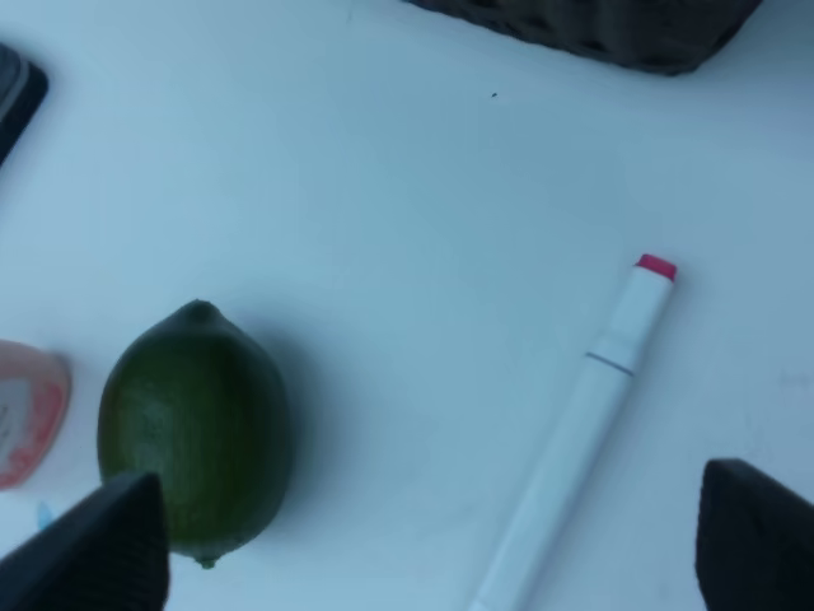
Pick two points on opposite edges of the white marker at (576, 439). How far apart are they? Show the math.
Physical size ≈ 1.6 cm
Edge pixels: (554, 429), (599, 450)
Apparent size = √((599 − 554)² + (450 − 429)²) = 50 px
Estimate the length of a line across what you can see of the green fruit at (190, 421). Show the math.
Physical size ≈ 6.8 cm
Edge pixels: (124, 354), (276, 509)
Apparent size = √((276 − 124)² + (509 − 354)²) = 217 px
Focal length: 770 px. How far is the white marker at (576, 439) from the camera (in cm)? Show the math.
Depth = focal length × physical size / apparent size = 770 × 1.6 / 50 = 24.6 cm
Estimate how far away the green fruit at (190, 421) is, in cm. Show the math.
Depth = focal length × physical size / apparent size = 770 × 6.8 / 217 = 24.1 cm
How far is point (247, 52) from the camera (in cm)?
30.5
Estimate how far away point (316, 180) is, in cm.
28.6
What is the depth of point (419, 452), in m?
0.256
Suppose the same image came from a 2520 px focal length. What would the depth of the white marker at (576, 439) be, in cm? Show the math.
Depth = focal length × physical size / apparent size = 2520 × 1.6 / 50 = 80.6 cm
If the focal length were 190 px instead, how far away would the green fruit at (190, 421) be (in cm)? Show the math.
Depth = focal length × physical size / apparent size = 190 × 6.8 / 217 = 6.0 cm
